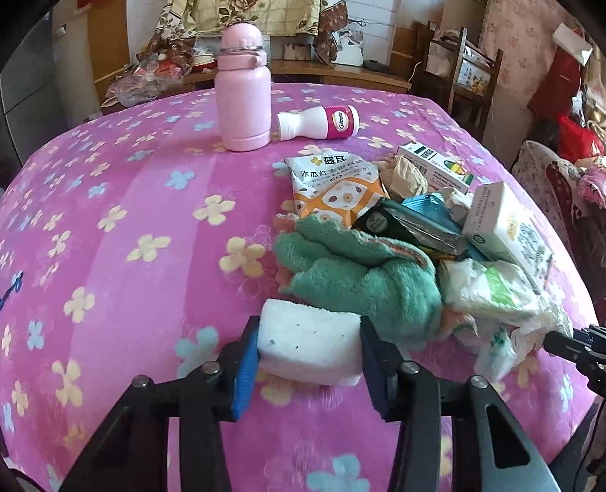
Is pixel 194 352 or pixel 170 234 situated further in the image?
pixel 170 234

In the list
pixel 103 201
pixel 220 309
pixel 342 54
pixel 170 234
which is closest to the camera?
pixel 220 309

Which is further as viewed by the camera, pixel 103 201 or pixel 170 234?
pixel 103 201

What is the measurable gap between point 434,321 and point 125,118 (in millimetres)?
742

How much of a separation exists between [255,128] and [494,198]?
0.263 m

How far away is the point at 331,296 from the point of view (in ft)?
0.436

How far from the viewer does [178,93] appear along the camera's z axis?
0.975m

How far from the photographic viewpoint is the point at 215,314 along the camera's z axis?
0.497ft

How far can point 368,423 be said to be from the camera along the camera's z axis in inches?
4.34

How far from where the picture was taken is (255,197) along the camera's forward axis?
9.07 inches

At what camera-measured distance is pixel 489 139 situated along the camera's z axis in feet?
3.841

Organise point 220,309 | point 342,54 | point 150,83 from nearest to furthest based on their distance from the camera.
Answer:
point 220,309
point 150,83
point 342,54

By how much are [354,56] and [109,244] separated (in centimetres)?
168.0

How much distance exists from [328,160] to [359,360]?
0.689 ft

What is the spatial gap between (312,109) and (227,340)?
293mm

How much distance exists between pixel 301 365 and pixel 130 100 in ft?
4.726

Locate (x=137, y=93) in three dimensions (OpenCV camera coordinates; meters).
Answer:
(-0.876, -0.828, 0.862)

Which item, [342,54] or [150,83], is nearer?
[150,83]

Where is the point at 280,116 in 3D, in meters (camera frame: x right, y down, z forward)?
(-0.030, -0.170, 0.284)

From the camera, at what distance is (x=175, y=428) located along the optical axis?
99 mm

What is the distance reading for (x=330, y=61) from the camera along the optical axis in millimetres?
1159

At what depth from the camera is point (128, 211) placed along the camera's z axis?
0.704 feet

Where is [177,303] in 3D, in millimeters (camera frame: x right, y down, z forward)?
(-91, 40, 154)
